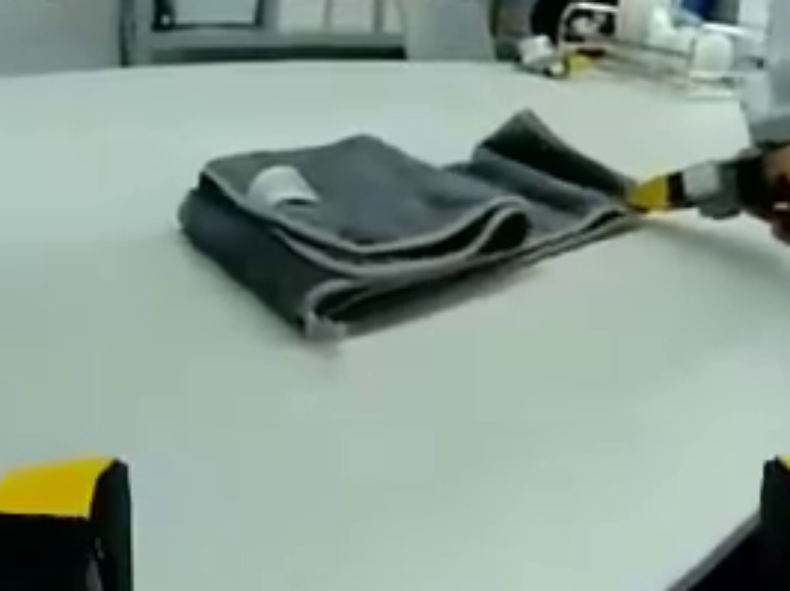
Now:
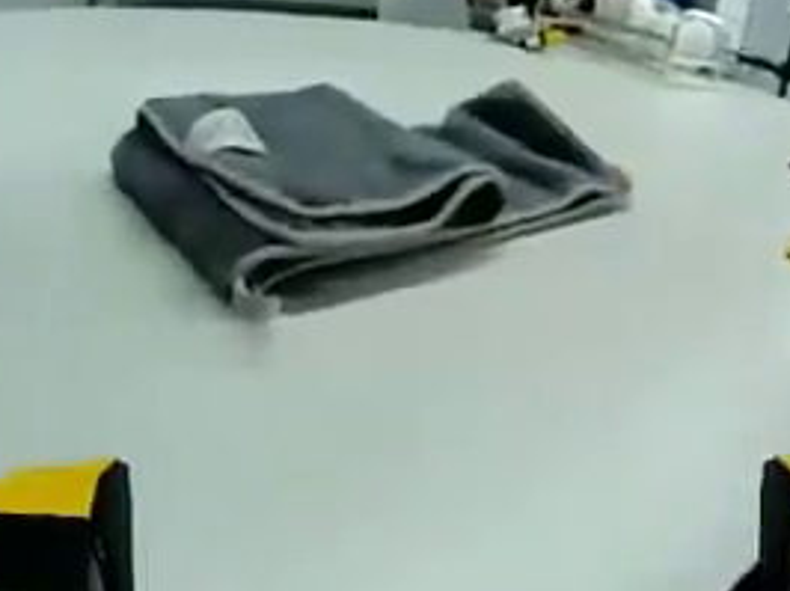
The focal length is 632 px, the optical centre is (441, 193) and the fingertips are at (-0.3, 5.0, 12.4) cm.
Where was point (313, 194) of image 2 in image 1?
[365, 234]
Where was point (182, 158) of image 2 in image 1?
[248, 212]
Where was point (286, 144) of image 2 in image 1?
[336, 192]
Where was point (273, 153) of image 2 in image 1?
[325, 201]
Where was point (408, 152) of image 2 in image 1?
[443, 191]
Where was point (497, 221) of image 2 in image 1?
[527, 244]
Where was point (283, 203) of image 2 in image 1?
[341, 244]
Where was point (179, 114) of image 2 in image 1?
[238, 172]
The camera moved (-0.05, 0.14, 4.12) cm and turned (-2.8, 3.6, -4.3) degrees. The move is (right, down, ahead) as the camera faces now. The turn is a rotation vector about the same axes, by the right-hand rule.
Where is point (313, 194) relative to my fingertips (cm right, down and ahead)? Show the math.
Same point in image 1: (365, 234)
Lens distortion: too large to triangulate
Depth ≈ 28.4 cm
Right of the camera ≈ -5.9 cm
Down from the camera ≈ 0.0 cm
Offset = (right, down, depth) - fingertips = (-5.9, 0.0, 28.4) - (-0.3, 5.0, 12.4) = (-5.6, -5.0, 16.0) cm
Is that point where the fingertips would close? no
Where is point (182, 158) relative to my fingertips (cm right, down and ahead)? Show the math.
Same point in image 1: (248, 212)
Lens distortion: too large to triangulate
Depth ≈ 29.7 cm
Right of the camera ≈ -13.0 cm
Down from the camera ≈ -1.7 cm
Offset = (right, down, depth) - fingertips = (-13.0, -1.7, 29.7) - (-0.3, 5.0, 12.4) = (-12.7, -6.7, 17.3) cm
Is that point where the fingertips would close? no
